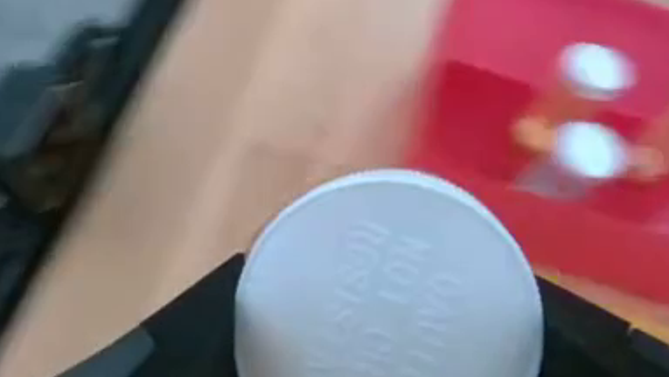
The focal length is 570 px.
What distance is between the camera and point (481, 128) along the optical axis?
318mm

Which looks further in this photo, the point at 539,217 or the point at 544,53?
the point at 544,53

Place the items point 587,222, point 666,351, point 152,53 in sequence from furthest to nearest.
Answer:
point 152,53 → point 587,222 → point 666,351

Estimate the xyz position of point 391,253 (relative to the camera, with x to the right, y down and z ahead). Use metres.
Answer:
(0.008, 0.009, 0.079)

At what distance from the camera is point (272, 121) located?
0.294m

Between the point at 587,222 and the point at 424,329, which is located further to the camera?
the point at 587,222

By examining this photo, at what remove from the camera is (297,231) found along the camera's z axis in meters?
0.080

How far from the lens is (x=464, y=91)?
1.074ft

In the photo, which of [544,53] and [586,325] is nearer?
[586,325]

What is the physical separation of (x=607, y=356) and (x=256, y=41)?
27.9cm

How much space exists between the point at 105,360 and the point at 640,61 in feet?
0.973

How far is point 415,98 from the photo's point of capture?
0.321 meters

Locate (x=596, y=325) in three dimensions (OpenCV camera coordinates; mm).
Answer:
(37, 19, 81)

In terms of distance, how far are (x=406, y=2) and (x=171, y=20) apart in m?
0.145

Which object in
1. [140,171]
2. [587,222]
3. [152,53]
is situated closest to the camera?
[587,222]

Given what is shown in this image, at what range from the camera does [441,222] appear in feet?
0.261

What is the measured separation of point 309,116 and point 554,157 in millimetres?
124

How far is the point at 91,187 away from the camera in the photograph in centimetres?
25.7

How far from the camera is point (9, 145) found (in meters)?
0.199

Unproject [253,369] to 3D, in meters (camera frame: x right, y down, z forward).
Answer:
(-0.012, 0.025, 0.078)

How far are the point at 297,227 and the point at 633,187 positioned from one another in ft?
0.960

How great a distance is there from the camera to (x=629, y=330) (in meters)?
0.078

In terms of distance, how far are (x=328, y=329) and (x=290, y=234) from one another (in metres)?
0.014
